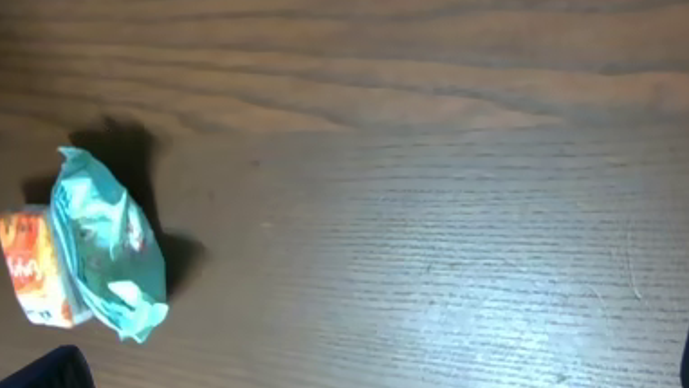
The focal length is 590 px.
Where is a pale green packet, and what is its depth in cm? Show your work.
Position in the image: (105, 237)
Edges: (68, 149), (146, 335)
Apparent span = sqrt((146 - 68)**2 + (335 - 149)**2) = 202 px
Real span ~ 11.8 cm
Distance from the camera = focal length * real span / apparent span = 590 * 11.8 / 202 = 34.5 cm
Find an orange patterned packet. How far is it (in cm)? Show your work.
Position in the image: (44, 293)
Edges: (14, 212), (63, 328)
Apparent span = sqrt((63 - 14)**2 + (328 - 212)**2) = 126 px
Real span ~ 7.8 cm
Distance from the camera = focal length * real span / apparent span = 590 * 7.8 / 126 = 36.5 cm
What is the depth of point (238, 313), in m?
0.352
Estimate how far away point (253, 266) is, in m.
0.341
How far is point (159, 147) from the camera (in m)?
0.344
